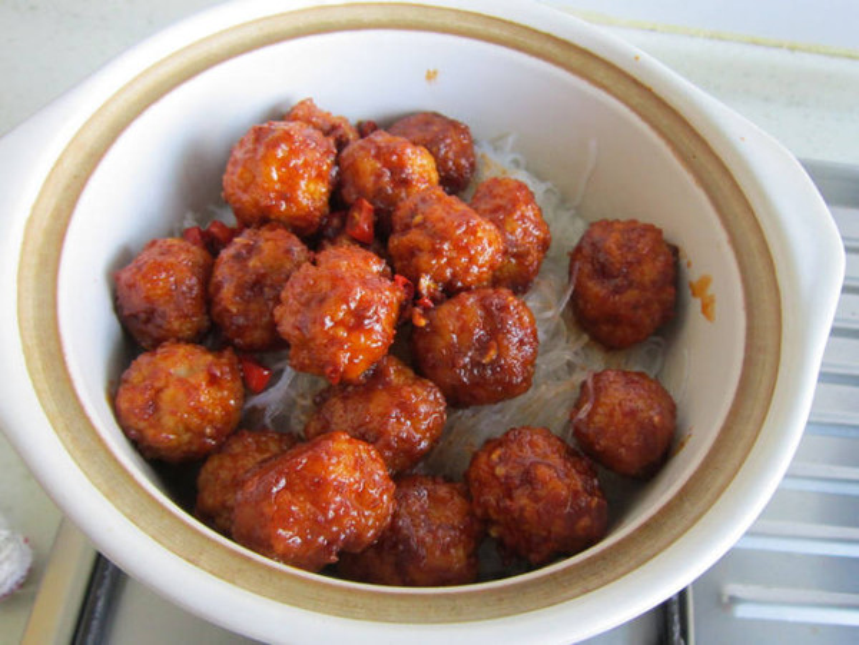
Between pixel (308, 228) and the fried meatball near (315, 502), which is at greater depth? Reply in plain English. -> I think pixel (308, 228).
What depth would a depth sensor at the camera report for pixel (209, 441)? Reply in plain English. -> It's 333 mm away.
quick q: pixel (699, 148) under 490 mm from the cam? (Y/N) -> Y
In three-dimensional space, how far apart are the fried meatball near (315, 502) and pixel (292, 554)? Reply in plain English. -> Best guess: 15 mm.
Has pixel (292, 554) got more than 100 mm of space between it and the camera? (Y/N) -> Y
